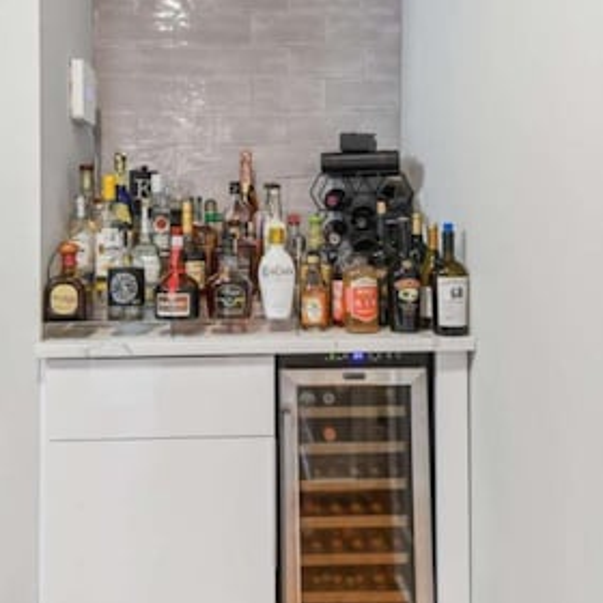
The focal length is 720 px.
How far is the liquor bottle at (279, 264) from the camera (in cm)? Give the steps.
Opposite edges: (277, 218), (277, 323)
Real size ≈ 28.1 cm
Size in pixels = 323 - 218 = 105 px
Distance = focal length × real size / size in pixels = 720 × 28.1 / 105 = 192.7 cm
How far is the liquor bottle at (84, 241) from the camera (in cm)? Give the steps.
Opposite edges: (81, 194), (85, 277)
Real size ≈ 22.9 cm
Size in pixels = √((85 - 81)² + (277 - 194)²) = 83 px
Distance = focal length × real size / size in pixels = 720 × 22.9 / 83 = 198.7 cm
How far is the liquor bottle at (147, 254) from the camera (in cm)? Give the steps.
Opposite edges: (141, 198), (152, 310)
Real size ≈ 32.7 cm
Size in pixels = √((152 - 141)² + (310 - 198)²) = 113 px
Distance = focal length × real size / size in pixels = 720 × 32.7 / 113 = 208.4 cm
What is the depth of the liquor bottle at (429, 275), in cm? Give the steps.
Opposite edges: (433, 222), (425, 328)
Real size ≈ 27.1 cm
Size in pixels = √((433 - 425)² + (328 - 222)²) = 106 px
Distance = focal length × real size / size in pixels = 720 × 27.1 / 106 = 184.1 cm
